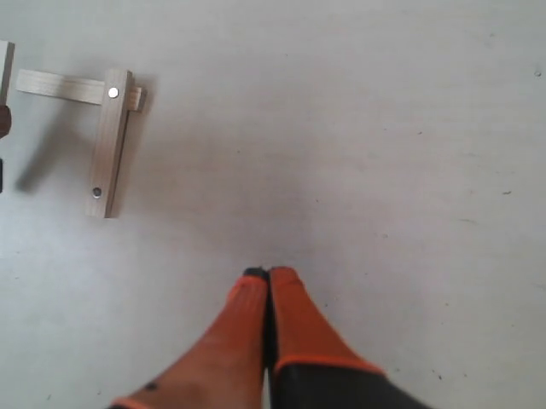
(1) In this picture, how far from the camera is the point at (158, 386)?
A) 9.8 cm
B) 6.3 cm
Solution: B
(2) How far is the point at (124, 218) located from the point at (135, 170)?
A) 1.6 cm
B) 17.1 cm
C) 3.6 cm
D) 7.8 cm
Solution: C
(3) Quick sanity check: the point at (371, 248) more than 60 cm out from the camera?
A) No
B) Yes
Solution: A
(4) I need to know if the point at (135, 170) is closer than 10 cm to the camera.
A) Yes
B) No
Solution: B
